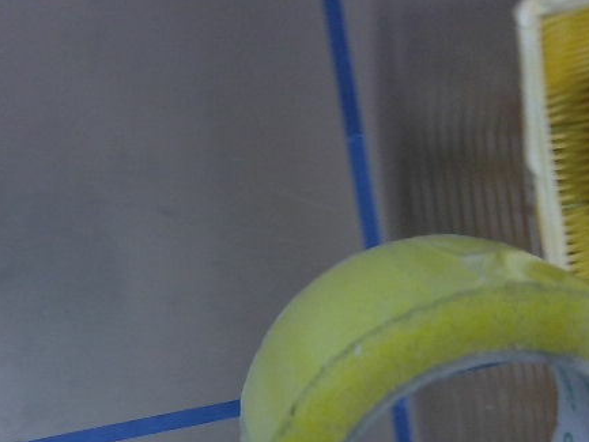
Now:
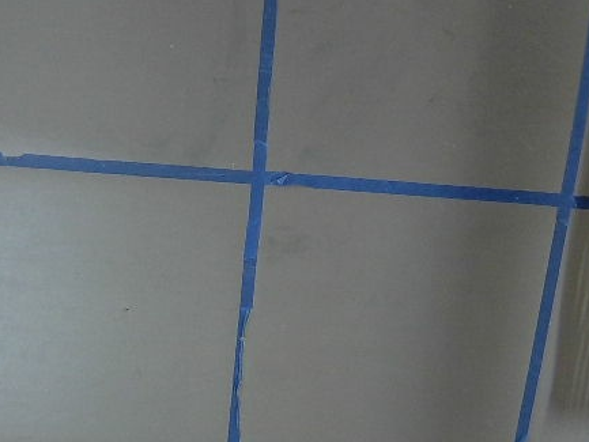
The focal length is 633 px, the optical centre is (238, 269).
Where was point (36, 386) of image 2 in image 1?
out of view
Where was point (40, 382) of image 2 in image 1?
out of view
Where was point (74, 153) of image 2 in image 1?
out of view
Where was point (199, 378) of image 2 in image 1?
out of view
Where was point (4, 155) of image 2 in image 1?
out of view
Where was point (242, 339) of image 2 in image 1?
out of view
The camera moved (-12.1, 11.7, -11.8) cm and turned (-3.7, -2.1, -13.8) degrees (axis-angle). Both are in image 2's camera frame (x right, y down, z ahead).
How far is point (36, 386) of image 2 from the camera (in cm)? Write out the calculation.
In image 1: out of view, so can't triangulate
Depth ≈ 50.5 cm
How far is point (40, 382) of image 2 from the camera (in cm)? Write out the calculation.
In image 1: out of view, so can't triangulate
Depth ≈ 50.4 cm
